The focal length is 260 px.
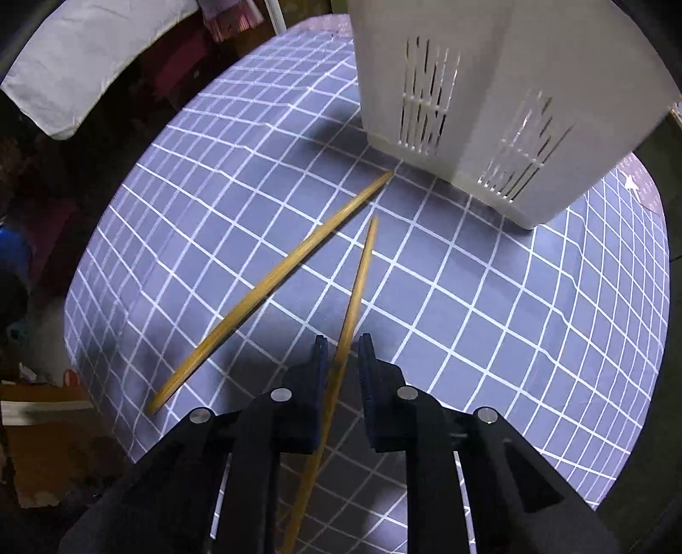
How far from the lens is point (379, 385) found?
0.285ft

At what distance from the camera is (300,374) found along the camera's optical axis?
0.092 meters

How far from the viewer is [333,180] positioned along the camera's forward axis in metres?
0.168

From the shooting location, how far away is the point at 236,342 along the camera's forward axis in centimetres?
15.1

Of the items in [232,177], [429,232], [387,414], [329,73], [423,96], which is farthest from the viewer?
[329,73]

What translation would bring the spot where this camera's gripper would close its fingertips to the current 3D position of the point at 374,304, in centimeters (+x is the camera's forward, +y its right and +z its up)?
(1.7, 1.9, 2.4)

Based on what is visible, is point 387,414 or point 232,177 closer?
point 387,414

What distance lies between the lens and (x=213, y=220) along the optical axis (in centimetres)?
17.3

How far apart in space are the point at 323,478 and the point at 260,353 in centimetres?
8.8

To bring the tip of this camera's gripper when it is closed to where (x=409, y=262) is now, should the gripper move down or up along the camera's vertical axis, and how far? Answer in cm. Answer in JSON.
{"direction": "up", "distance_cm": 4.8}

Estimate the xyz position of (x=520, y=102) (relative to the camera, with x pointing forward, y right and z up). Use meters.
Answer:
(0.068, 0.074, 0.073)

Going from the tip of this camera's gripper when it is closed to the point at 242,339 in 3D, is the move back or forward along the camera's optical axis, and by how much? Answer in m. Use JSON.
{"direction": "forward", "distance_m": 0.021}

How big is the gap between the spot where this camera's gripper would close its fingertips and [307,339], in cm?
2.6

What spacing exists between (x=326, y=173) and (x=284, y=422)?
15.4 cm

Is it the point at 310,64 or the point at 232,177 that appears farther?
the point at 310,64

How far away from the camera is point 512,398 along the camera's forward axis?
123mm

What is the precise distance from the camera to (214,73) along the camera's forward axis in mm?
967

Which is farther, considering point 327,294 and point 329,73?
point 329,73

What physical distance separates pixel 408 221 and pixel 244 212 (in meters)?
0.110

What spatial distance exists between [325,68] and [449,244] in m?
0.219

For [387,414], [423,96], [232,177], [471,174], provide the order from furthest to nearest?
[232,177], [471,174], [423,96], [387,414]

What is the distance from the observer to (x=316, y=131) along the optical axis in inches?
7.12

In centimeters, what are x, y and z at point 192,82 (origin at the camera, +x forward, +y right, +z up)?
(85.7, -72.1, 98.3)

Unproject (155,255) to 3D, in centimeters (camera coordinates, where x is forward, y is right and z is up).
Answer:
(17.4, -14.8, 2.2)

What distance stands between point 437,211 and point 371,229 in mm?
45

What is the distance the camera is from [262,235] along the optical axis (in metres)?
0.165

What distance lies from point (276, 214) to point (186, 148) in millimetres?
140
